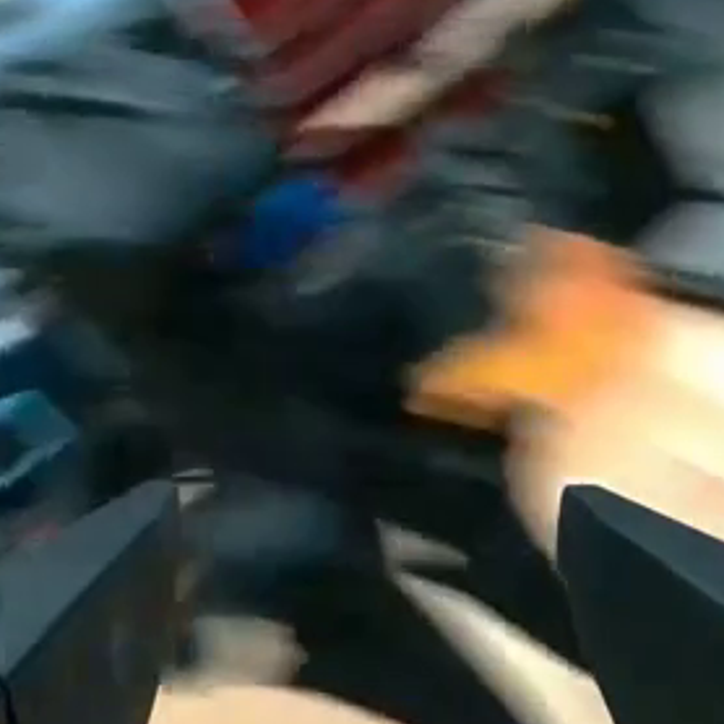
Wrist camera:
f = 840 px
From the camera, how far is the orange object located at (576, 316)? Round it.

24 inches or so.

